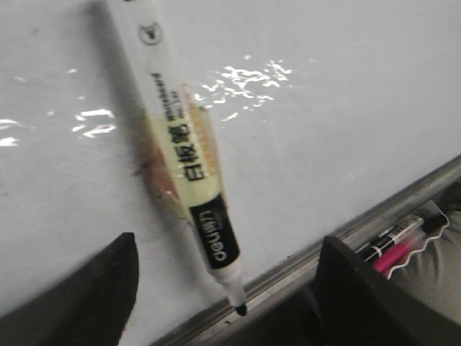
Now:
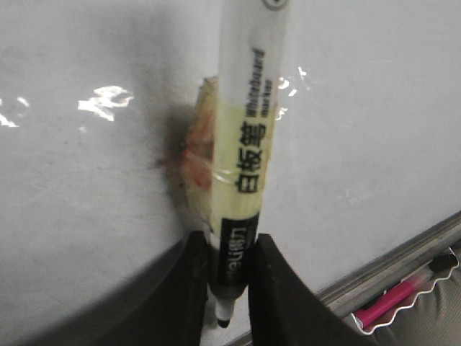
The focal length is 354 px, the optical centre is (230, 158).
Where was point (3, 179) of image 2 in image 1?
[54, 169]
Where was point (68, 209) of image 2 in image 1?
[101, 188]
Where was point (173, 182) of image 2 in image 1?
moved
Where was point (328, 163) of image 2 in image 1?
[305, 138]
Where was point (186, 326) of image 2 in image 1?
on the gripper
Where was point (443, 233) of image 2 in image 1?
[419, 191]
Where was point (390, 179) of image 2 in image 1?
[363, 147]
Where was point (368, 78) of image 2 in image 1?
[332, 62]
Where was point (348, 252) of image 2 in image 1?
[331, 212]
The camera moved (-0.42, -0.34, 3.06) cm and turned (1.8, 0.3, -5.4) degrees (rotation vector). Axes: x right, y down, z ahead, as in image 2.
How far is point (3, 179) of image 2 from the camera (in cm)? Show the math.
Same point in image 1: (54, 169)
Lens distortion: small
With the camera's turn undone = (54, 169) rotated by (-1.8, -0.3, 5.4) degrees = (51, 163)
Parallax in x = 51 - 3 = 48 px
Pixels from centre = 51 - 230 = -179 px
Depth = (focal length * move right - pixels from centre * move ahead) / parallax = (354 * (-0.42) - (-179) * 3.06) / 48 = (-148.68 - (-547.74)) / 48 = 399.06 / 48 = 8.3 cm
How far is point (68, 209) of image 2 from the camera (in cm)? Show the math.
Same point in image 1: (101, 188)
Lens distortion: small
With the camera's turn undone = (101, 188) rotated by (-1.8, -0.3, 5.4) degrees = (96, 187)
Parallax in x = 96 - 68 = 28 px
Pixels from centre = 96 - 230 = -134 px
Depth = (focal length * move right - pixels from centre * move ahead) / parallax = (354 * (-0.42) - (-134) * 3.06) / 28 = (-148.68 - (-410.04)) / 28 = 261.36 / 28 = 9.3 cm
